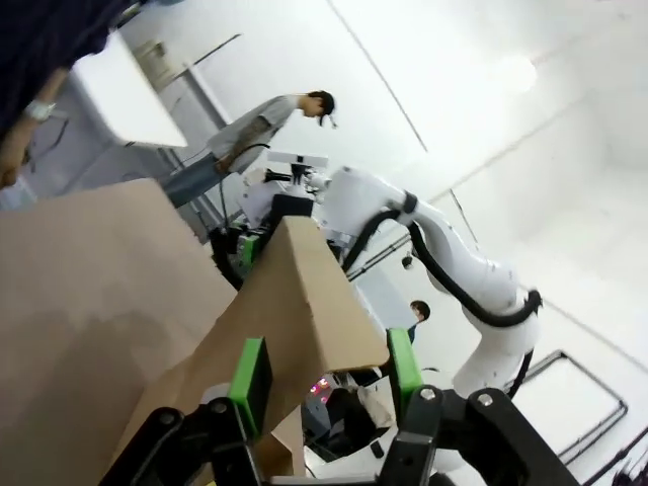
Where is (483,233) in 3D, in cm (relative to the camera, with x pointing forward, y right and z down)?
(437.5, 202.0, -19.0)

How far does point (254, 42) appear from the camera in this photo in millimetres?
3396

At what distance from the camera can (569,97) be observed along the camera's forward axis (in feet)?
12.861

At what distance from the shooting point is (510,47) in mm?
3651

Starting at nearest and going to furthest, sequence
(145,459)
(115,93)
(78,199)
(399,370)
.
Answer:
(145,459)
(399,370)
(78,199)
(115,93)

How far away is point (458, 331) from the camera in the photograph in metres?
3.871

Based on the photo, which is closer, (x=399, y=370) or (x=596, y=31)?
(x=399, y=370)

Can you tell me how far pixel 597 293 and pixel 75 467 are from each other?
4109mm

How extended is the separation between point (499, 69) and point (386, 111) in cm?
160.8

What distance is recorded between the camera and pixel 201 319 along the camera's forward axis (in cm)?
60.7

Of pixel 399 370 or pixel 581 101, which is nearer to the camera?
pixel 399 370

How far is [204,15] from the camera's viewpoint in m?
3.229

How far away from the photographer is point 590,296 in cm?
303.7

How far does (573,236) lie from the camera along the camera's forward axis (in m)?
3.863

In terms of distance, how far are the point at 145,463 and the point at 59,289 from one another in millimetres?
335

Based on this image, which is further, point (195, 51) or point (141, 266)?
point (195, 51)

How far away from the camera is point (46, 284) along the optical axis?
0.998 ft

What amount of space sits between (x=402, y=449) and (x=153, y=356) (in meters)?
0.417

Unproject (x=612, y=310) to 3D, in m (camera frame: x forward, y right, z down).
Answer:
(2.729, 2.769, 0.598)

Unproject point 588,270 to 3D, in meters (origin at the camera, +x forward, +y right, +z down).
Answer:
(3.301, 2.906, 0.248)

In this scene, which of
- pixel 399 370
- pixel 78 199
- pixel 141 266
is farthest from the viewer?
pixel 141 266

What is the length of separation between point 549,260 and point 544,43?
112.02 inches

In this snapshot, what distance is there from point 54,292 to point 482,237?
468.7cm
